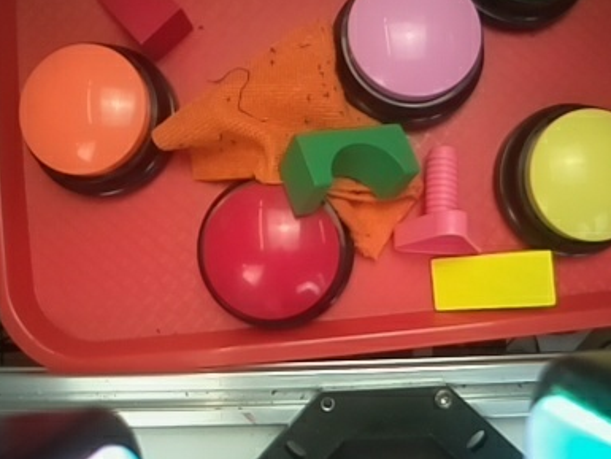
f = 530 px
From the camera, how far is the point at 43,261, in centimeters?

31 cm

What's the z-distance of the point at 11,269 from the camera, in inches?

12 in

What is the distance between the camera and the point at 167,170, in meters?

0.31 m

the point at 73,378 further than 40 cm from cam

no

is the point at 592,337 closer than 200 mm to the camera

no

